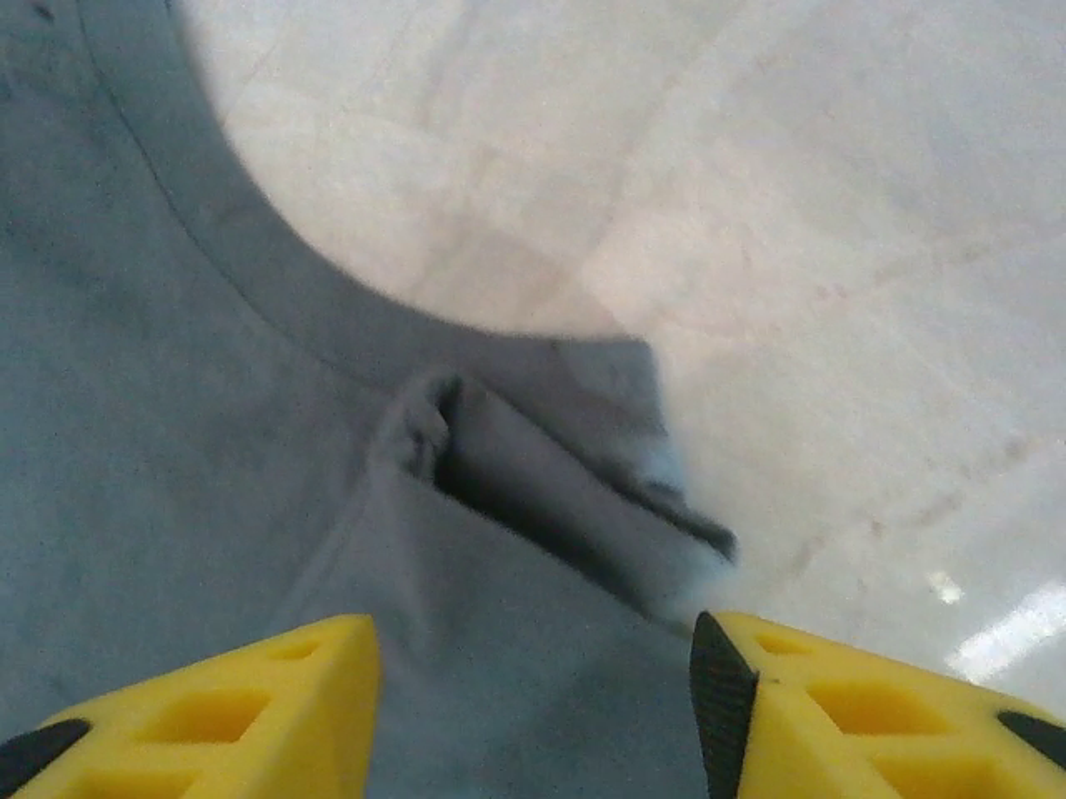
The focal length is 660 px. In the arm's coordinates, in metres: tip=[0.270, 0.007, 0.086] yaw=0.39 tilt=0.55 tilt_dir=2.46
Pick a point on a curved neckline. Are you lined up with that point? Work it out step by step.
Curved neckline: pixel (285, 307)
Where the gripper would land: (611, 554)
Offset right in the picture ≈ -0.098 m
Offset up in the picture ≈ 0.066 m
Picture right, in the arm's axes = (cos(yaw), sin(yaw)) = (cos(0.39), sin(0.39)) = (0.925, 0.380)
Picture up, in the arm's axes = (-sin(yaw), cos(yaw)) = (-0.380, 0.925)
Move = offset right × picture right + offset up × picture up = -0.098 × (0.925, 0.380) + 0.066 × (-0.380, 0.925) = (-0.116, 0.024) m
New position = tip + move = (0.270, 0.007) + (-0.116, 0.024) = (0.154, 0.031) m
Length of the move = √((-0.116)² + 0.024²) = 0.118 m
Lined up (within 0.02 m)? 0.118 ≥ 0.02, so no
